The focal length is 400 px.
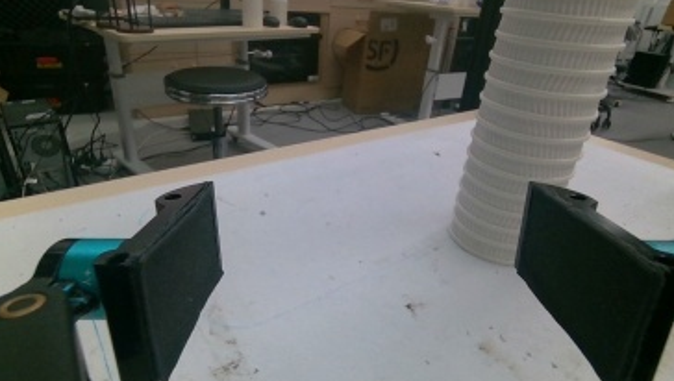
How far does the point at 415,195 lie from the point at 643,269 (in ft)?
1.133

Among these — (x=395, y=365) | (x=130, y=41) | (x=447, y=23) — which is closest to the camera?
(x=395, y=365)

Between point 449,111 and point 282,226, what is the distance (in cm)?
236.8

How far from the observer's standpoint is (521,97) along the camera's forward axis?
0.871 ft

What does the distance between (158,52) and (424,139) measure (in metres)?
1.819

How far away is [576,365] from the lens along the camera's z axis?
0.763 feet

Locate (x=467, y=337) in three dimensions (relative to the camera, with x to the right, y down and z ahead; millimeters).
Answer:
(81, 91, 246)

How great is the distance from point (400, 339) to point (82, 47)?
2.621 meters

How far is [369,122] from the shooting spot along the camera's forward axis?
2.648 m

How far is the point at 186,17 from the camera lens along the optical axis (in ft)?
4.859

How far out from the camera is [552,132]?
26.5 cm

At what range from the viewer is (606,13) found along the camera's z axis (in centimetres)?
23.5

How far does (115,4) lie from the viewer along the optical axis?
1305 millimetres

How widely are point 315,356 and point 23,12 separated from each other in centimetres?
290.0

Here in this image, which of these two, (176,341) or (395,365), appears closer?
(176,341)

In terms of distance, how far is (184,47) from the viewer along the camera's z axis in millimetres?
2023

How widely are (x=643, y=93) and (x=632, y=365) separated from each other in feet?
15.615

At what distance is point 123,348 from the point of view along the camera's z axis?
6.8 cm

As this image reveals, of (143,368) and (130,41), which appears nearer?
(143,368)

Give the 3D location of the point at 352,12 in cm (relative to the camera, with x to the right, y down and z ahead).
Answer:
(11.1, -126.9, 288.4)

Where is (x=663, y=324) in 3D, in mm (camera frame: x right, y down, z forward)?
(54, 22, 65)

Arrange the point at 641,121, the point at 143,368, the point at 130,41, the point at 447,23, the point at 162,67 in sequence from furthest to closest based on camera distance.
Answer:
1. the point at 641,121
2. the point at 447,23
3. the point at 162,67
4. the point at 130,41
5. the point at 143,368

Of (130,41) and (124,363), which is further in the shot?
(130,41)
